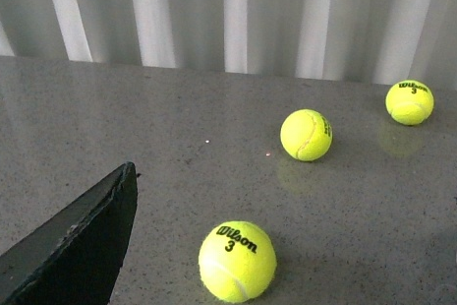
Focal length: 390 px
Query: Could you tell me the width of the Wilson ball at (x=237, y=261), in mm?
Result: Roughly 67 millimetres.
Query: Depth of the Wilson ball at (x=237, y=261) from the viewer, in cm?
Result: Roughly 32.7 centimetres.
